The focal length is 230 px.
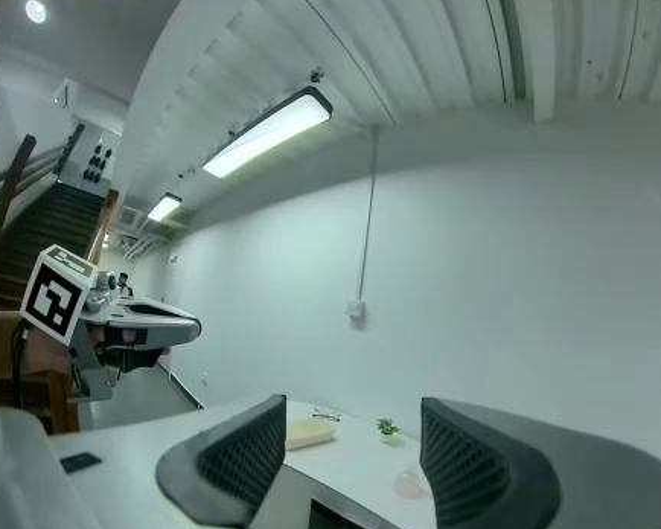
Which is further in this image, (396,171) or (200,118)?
(200,118)

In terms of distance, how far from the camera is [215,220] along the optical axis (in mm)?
2950

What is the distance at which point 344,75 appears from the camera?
3.932 ft

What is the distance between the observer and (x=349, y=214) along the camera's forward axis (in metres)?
1.507

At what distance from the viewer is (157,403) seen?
2.166 meters

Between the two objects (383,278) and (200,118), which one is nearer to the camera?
(383,278)

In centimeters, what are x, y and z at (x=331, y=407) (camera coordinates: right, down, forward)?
(-0.3, 83.7, 119.8)

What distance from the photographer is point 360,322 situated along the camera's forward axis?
124.4 centimetres

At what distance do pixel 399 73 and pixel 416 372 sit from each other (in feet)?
5.453

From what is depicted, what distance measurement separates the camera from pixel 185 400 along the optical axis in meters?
2.413

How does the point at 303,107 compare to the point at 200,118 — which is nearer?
the point at 303,107

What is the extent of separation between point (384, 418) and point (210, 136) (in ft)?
8.280

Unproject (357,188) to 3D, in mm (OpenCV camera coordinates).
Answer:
(179, -524, 1531)

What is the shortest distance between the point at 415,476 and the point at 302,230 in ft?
5.315

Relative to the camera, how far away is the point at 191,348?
255.3cm

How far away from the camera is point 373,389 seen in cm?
108.4

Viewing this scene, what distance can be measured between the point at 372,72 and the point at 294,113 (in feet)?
1.796

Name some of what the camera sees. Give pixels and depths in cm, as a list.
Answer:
- table [352, 464]: 66.1 cm
- container [410, 484]: 54.0 cm
